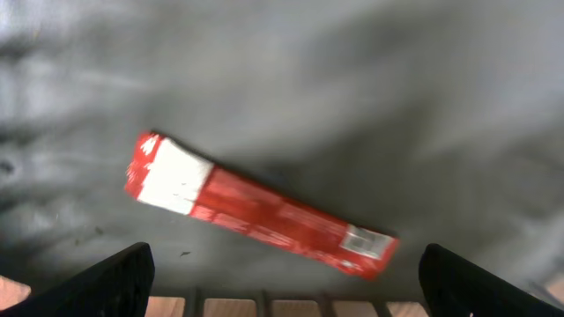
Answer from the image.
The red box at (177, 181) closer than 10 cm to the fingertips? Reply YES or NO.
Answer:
YES
